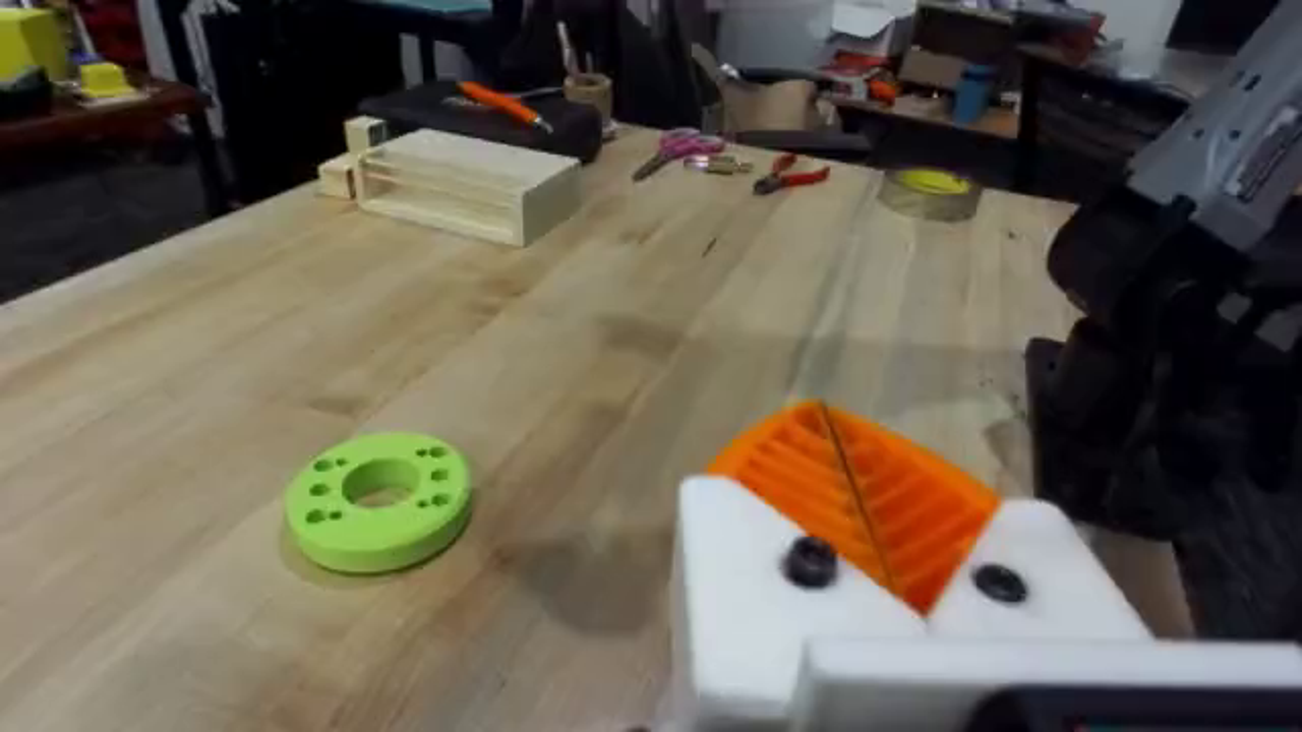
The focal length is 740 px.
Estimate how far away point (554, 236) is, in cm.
69.3
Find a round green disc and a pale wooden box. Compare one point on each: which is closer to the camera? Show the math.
Round green disc: pixel (377, 499), depth ≈ 38.7 cm
Pale wooden box: pixel (472, 186), depth ≈ 67.2 cm
Depths: 38.7 < 67.2
Closer: round green disc
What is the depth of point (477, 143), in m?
0.745
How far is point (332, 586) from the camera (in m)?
0.344
